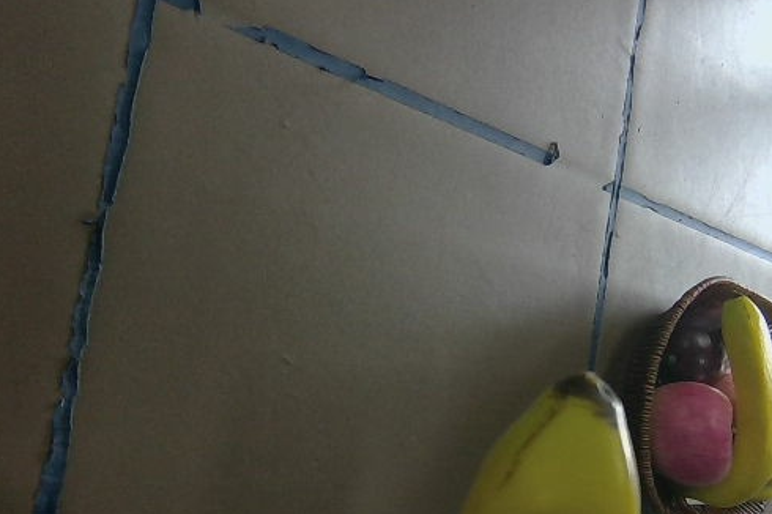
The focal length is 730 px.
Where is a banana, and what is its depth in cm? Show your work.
Location: (761, 428)
Edge pixels: (726, 507), (765, 320)
Span in the image = √((765 - 726)² + (507 - 320)²) = 191 px
Real span ≈ 15.1 cm
Depth = focal length · real span / span in the image = 730 · 15.1 / 191 = 57.7 cm
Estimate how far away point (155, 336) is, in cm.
33.3
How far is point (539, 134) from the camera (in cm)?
52.3
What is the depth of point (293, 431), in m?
0.39
